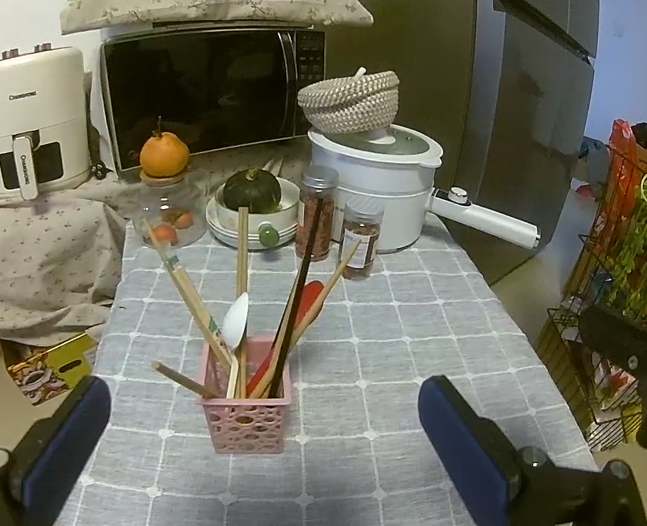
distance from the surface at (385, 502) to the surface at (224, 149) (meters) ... 0.647
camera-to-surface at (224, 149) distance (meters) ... 0.681
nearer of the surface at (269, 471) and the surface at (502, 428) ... surface at (269, 471)
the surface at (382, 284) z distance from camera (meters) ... 0.566
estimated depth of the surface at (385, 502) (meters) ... 0.290
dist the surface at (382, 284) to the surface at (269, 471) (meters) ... 0.335
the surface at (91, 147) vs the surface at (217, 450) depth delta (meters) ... 0.301
